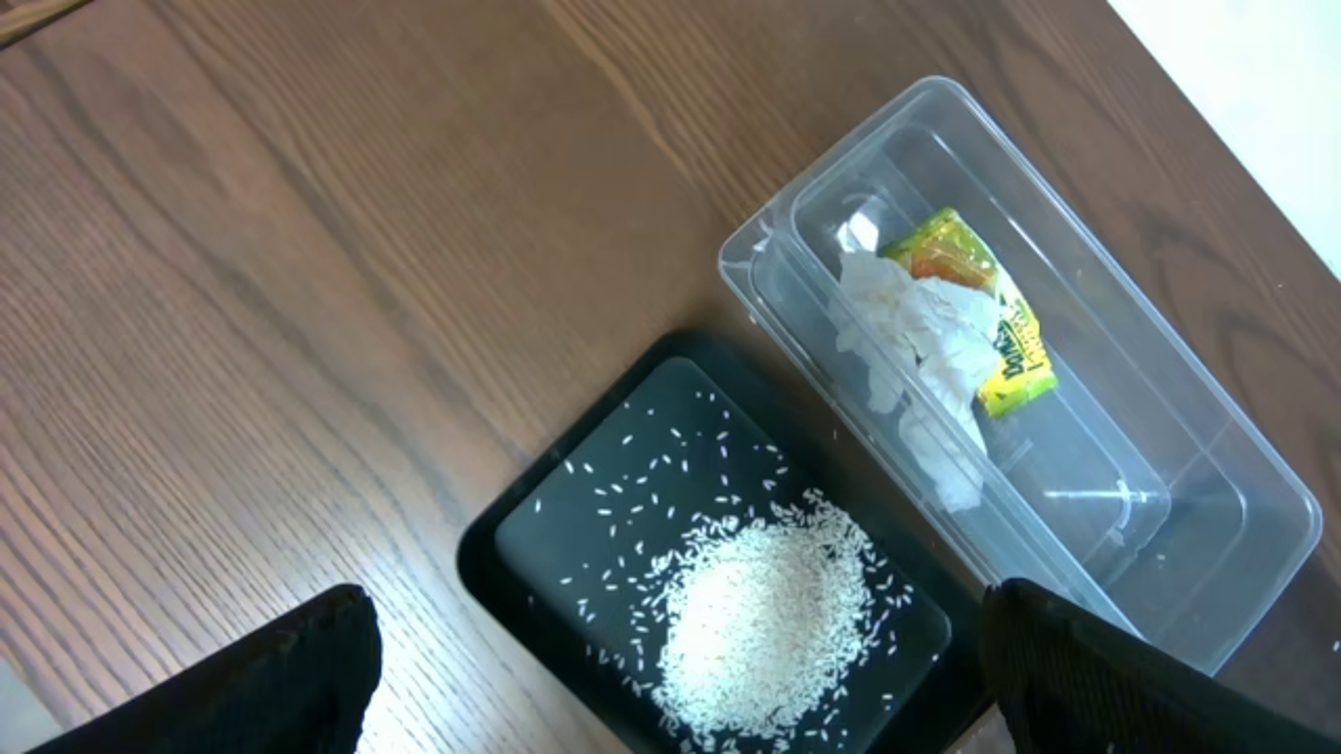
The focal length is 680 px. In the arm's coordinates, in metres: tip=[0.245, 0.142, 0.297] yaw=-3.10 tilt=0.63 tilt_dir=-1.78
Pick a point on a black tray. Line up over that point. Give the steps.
Black tray: pixel (537, 543)
Going straight down, the gripper lands at: (576, 515)
Offset right in the picture: about -0.023 m
Offset up in the picture: about -0.016 m
Picture right, in the arm's axes = (cos(yaw), sin(yaw)) = (cos(-3.10), sin(-3.10)) = (-0.999, -0.042)
Picture up, in the arm's axes = (-sin(yaw), cos(yaw)) = (0.042, -0.999)
Move = offset right * picture right + offset up * picture up = -0.023 * (-0.999, -0.042) + (-0.016) * (0.042, -0.999) = (0.022, 0.017) m
New position = tip + move = (0.245, 0.142) + (0.022, 0.017) = (0.267, 0.159) m
Distance to move = sqrt(0.022^2 + 0.017^2) = 0.028 m
Lined up before moving (within 0.02 m)? 0.028 >= 0.02, so no
